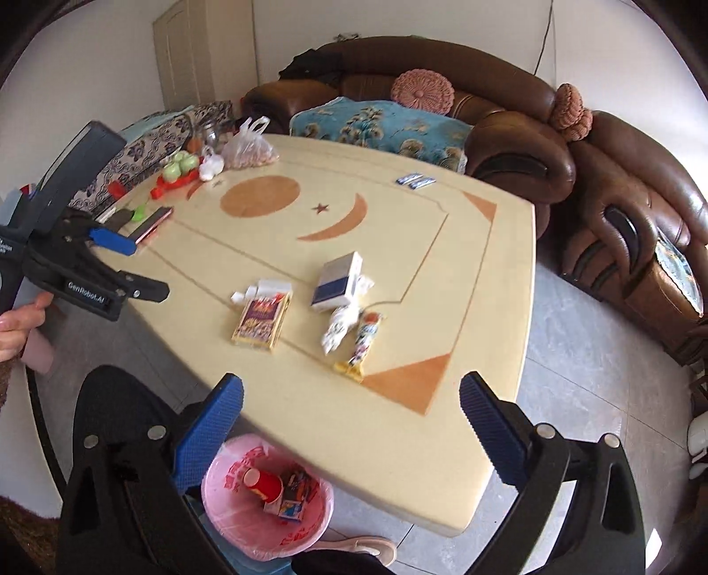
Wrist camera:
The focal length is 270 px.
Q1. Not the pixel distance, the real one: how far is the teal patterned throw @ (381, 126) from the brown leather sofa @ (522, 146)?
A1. ~64.3 centimetres

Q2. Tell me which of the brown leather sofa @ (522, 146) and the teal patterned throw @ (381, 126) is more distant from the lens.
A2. The teal patterned throw

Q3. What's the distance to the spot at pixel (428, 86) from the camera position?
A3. ~113.2 centimetres

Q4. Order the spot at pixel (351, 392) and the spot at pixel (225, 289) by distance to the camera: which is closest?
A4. The spot at pixel (351, 392)

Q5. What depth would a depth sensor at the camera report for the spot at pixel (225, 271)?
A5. ~45.1 centimetres

